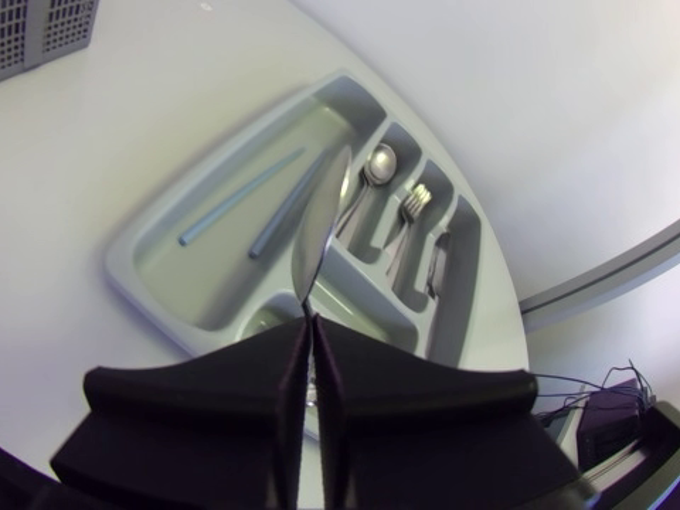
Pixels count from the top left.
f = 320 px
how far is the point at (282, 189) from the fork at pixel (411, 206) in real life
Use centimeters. 17.9 centimeters.
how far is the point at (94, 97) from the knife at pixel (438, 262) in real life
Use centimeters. 42.4 centimeters.
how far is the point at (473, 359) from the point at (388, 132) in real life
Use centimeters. 31.4 centimeters.
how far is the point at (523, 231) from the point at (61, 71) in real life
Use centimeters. 89.9 centimeters.
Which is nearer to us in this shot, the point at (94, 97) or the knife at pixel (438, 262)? The point at (94, 97).
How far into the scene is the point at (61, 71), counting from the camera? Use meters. 0.174 meters.
